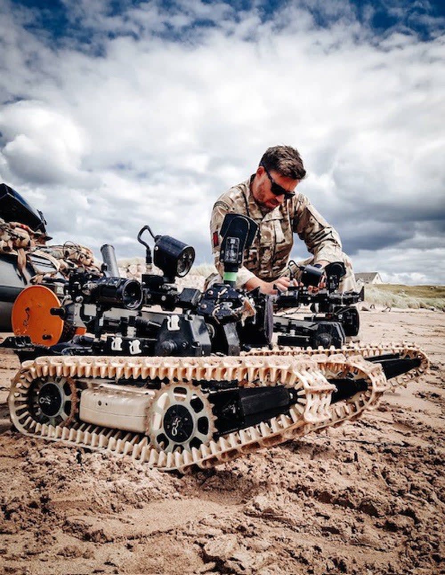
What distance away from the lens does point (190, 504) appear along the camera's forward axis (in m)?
2.19

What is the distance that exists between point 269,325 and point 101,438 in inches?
66.2

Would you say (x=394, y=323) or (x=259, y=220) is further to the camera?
(x=394, y=323)

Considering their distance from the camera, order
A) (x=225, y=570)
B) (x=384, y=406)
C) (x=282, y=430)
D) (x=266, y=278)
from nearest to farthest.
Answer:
(x=225, y=570) < (x=282, y=430) < (x=384, y=406) < (x=266, y=278)

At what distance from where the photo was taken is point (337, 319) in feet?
17.5

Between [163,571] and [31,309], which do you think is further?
[31,309]

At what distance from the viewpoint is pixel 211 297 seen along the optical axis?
3148mm

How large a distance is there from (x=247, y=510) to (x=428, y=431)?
7.29 ft

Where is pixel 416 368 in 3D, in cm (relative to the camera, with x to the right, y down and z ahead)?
(202, 85, 411)

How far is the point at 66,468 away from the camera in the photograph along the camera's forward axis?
8.25 feet

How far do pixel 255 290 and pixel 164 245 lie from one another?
0.93 meters

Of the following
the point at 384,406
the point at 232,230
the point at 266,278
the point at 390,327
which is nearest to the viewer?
the point at 232,230

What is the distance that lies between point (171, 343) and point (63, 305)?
11.0 feet

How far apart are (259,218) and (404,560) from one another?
5.02 m

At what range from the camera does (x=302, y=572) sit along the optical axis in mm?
1605

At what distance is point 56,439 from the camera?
3002mm

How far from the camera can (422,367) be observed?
3.99 metres

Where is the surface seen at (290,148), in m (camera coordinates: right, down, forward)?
(0.97, -1.99, 5.66)

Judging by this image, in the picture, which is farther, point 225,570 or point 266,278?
point 266,278

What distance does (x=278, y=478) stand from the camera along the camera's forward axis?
244cm

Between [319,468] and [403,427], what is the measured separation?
4.80 ft

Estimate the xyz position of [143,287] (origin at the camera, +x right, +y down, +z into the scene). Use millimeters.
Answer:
(-640, 4, 3211)

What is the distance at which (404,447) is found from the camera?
10.0ft
